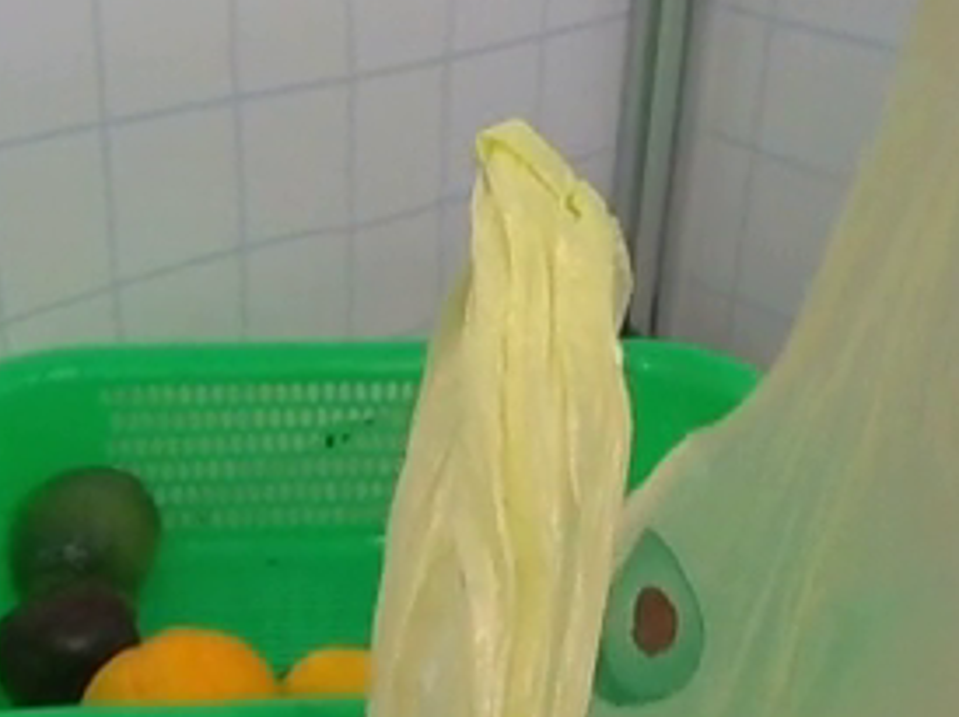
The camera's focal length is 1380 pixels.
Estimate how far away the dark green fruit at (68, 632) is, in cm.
51.6
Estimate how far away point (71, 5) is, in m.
0.57
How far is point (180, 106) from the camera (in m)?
0.63
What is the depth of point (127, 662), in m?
0.49
